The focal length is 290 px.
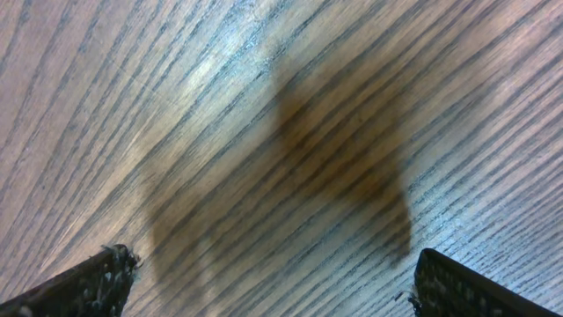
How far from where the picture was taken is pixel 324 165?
98 millimetres

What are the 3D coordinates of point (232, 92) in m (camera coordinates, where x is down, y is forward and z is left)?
(-0.021, 0.095, 0.015)

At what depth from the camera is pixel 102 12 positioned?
0.302 ft

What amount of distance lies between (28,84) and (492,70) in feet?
0.508

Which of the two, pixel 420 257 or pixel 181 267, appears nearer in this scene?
pixel 420 257

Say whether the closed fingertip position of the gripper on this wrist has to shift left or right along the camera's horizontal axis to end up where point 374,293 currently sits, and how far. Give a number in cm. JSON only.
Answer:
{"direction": "right", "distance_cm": 3.7}

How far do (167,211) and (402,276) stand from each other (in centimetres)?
9.2

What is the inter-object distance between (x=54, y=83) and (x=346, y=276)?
0.128 metres

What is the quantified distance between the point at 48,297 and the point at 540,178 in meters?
0.141

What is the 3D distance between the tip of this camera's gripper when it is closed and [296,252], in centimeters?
1.5

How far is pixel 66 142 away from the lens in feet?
0.349

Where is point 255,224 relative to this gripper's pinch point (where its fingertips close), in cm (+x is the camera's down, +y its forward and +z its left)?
(-0.9, 1.2, 0.9)

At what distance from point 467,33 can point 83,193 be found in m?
0.145

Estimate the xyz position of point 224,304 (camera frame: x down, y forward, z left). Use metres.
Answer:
(0.061, 0.119, 0.023)

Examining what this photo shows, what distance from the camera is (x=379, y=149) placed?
0.095 metres

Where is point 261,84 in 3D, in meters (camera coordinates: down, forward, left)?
(-0.024, 0.093, 0.006)

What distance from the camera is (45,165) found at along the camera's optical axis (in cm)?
11.0

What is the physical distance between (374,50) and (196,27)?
0.184 feet

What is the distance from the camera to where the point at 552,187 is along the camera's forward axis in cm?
9.2

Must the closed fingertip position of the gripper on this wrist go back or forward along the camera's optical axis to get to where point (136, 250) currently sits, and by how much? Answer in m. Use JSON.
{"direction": "forward", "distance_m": 0.021}

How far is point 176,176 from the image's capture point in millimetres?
105

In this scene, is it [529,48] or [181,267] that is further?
[181,267]

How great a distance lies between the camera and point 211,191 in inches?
4.14

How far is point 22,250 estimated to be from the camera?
0.403 ft

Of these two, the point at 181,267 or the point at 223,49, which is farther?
the point at 181,267
